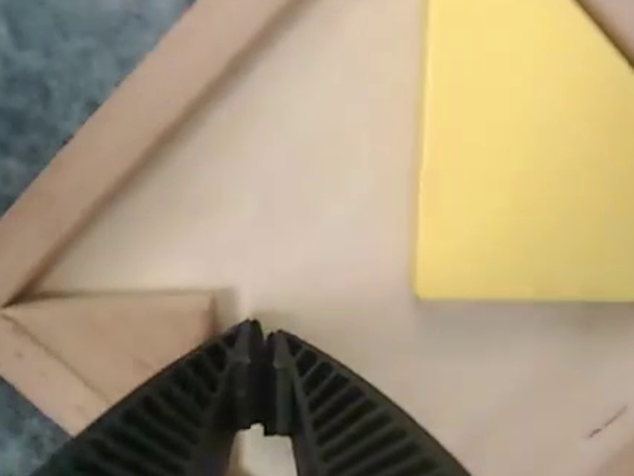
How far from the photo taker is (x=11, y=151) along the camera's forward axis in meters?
0.119

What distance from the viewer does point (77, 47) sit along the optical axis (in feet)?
0.379

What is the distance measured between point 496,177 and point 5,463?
0.108 metres

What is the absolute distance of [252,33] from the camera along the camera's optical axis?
0.111 metres

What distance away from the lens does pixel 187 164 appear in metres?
0.119

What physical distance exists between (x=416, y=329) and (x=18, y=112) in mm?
82

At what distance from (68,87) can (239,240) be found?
1.60 inches

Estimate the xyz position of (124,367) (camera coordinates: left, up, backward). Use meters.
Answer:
(0.035, -0.024, -0.122)

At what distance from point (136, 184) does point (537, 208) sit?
7.1cm

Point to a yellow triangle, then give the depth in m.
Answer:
(541, 168), 0.117 m

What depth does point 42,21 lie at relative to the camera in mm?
115

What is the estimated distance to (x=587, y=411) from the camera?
129 mm

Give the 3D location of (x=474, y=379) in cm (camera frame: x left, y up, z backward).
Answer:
(-2.9, -2.7, -12.7)

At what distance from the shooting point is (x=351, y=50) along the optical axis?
116 millimetres

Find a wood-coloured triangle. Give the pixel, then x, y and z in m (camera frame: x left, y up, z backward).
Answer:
[114,330], at (0.037, -0.017, -0.121)

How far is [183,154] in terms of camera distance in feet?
0.388
